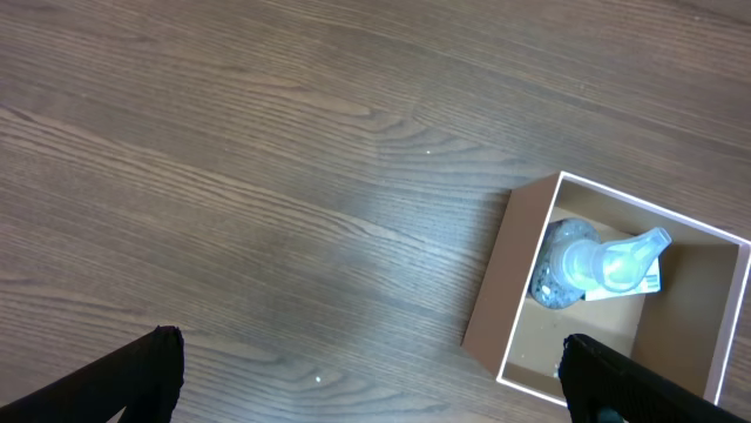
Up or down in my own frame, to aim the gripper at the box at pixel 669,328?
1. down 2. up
1
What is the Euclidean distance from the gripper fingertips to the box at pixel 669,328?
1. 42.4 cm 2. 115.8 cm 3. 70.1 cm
1
